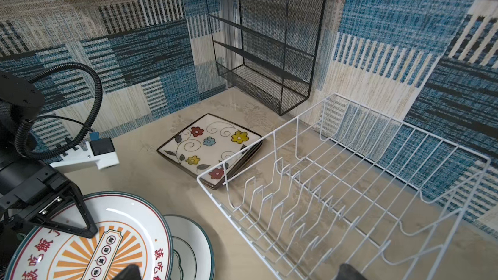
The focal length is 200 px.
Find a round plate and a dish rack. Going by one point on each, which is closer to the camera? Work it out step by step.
Round plate: at (62, 266), depth ≈ 29.3 cm
Dish rack: at (356, 189), depth ≈ 48.2 cm
Depths: 29.3 < 48.2
Closer to the camera: round plate
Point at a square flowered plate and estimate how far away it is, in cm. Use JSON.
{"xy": [213, 138], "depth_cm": 58.5}
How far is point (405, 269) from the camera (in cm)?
36.8
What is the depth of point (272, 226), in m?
0.435
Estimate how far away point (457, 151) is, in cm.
41.2
